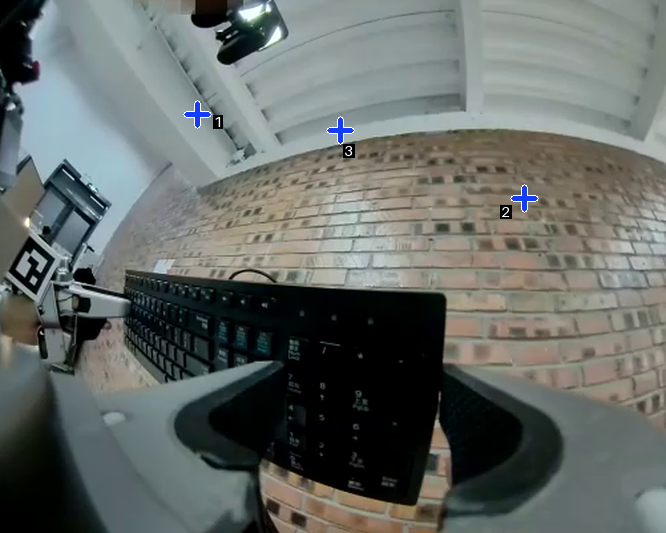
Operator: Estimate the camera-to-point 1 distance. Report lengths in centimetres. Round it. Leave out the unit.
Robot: 129
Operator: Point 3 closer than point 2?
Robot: No
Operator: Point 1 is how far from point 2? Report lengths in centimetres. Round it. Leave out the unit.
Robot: 220
